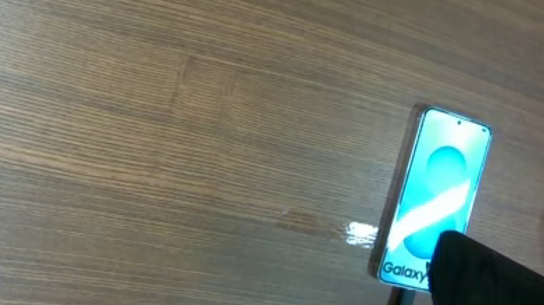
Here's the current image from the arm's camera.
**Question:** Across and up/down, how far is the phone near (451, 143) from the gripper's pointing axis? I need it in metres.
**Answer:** It's 0.193 m to the right and 0.123 m down.

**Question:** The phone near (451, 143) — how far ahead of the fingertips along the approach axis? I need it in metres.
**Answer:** 0.242 m forward.

